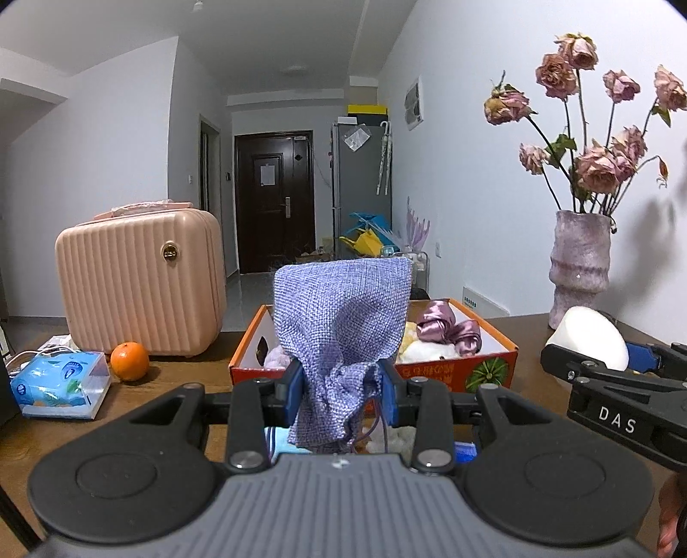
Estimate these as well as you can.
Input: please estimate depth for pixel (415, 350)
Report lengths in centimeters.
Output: 40.3 centimeters
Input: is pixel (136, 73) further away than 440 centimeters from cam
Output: no
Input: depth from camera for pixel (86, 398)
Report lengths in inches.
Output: 11.1 inches
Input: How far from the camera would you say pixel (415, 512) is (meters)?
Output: 0.044 meters
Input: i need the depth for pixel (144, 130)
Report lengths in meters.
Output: 2.155 meters
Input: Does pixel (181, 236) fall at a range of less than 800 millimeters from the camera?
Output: yes
